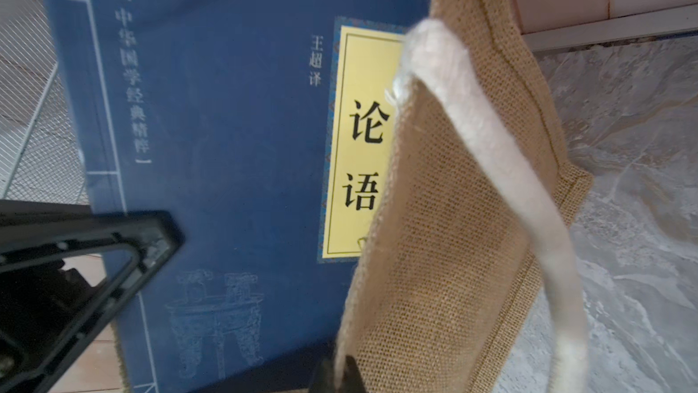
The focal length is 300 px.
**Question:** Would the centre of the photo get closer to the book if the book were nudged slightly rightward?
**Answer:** yes

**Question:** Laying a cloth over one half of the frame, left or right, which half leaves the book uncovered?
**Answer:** right

